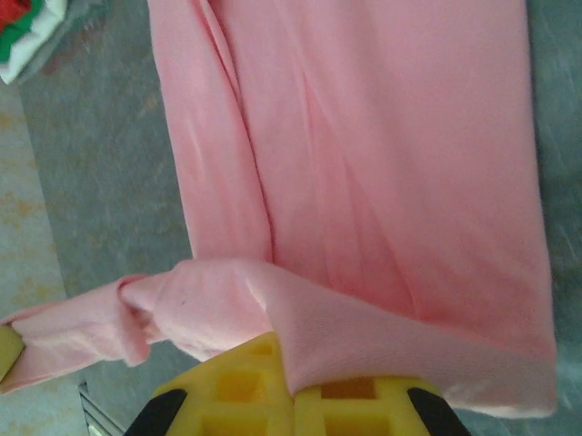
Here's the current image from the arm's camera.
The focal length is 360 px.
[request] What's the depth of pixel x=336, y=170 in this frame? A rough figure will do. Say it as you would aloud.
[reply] Eighteen centimetres
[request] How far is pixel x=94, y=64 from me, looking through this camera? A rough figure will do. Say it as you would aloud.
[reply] Thirty-four centimetres
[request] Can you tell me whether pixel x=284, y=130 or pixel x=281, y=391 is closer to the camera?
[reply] Pixel x=281, y=391
